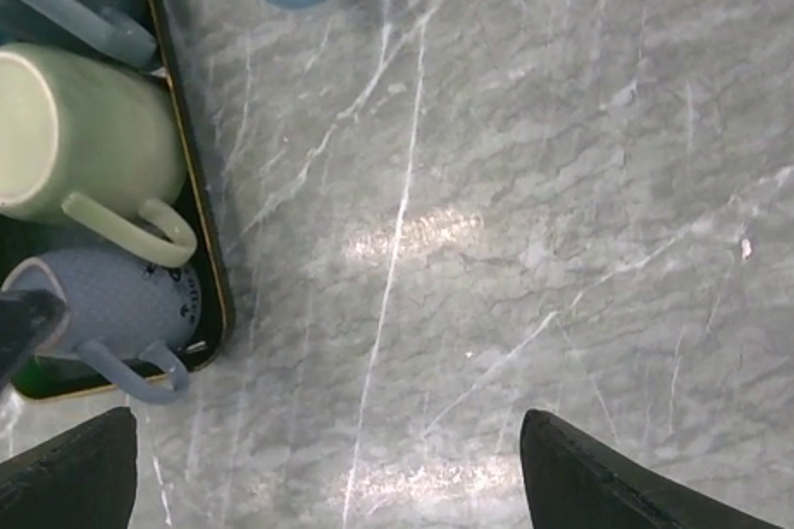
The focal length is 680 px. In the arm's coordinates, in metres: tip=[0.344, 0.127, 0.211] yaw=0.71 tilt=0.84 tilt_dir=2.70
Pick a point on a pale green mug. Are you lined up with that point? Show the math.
Pale green mug: at (61, 135)
Going straight down, the gripper lands at: (517, 333)
Offset right in the image ≈ -0.188 m
Offset up in the image ≈ 0.091 m
Image right, in the arm's axes = (cos(yaw), sin(yaw)) = (cos(0.71), sin(0.71)) = (0.758, 0.652)
Image up, in the arm's axes = (-sin(yaw), cos(yaw)) = (-0.652, 0.758)
Move = offset right × image right + offset up × image up = -0.188 × (0.758, 0.652) + 0.091 × (-0.652, 0.758) = (-0.202, -0.054) m
Goal = tip + move = (0.344, 0.127) + (-0.202, -0.054) = (0.142, 0.073) m
Distance to move = √((-0.202)² + (-0.054)²) = 0.209 m
Lined up (within 0.02 m)? 0.209 ≥ 0.02, so no
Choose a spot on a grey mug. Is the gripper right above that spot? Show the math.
Grey mug: at (135, 311)
Going straight down, the gripper lands at: (517, 333)
Offset right in the image ≈ -0.179 m
Offset up in the image ≈ 0.009 m
Image right, in the arm's axes = (cos(yaw), sin(yaw)) = (cos(0.71), sin(0.71)) = (0.758, 0.652)
Image up, in the arm's axes = (-sin(yaw), cos(yaw)) = (-0.652, 0.758)
Move = offset right × image right + offset up × image up = -0.179 × (0.758, 0.652) + 0.009 × (-0.652, 0.758) = (-0.142, -0.110) m
Goal = tip + move = (0.344, 0.127) + (-0.142, -0.110) = (0.202, 0.017) m
Distance to move = √((-0.142)² + (-0.110)²) = 0.180 m
Lined up (within 0.02 m)? 0.180 ≥ 0.02, so no
